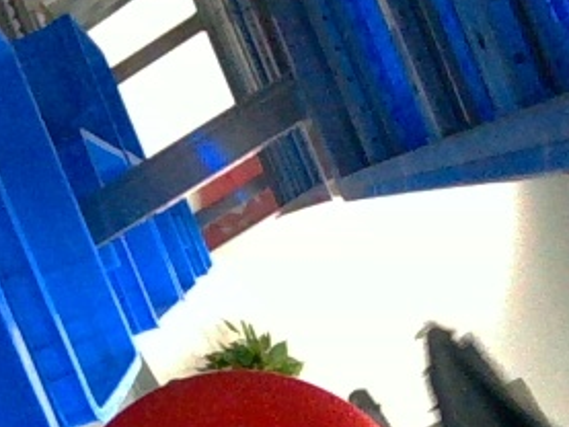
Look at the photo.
- Given pixel 77,278 and pixel 561,37, return the one farther from the camera.
= pixel 77,278
- Assess if pixel 500,89 is at a larger distance from the camera than pixel 440,56.
= no
- What's the spatial distance between pixel 77,278 and pixel 557,68? Answer in cm.
= 56.7
- depth of pixel 557,68
Answer in cm.
= 50.8
- Checking: how far is pixel 270,380 from my camera right now? Answer in cm.
= 8.0
- Straight-line distance, pixel 539,50 to pixel 270,380? Answer in cm.
= 46.2
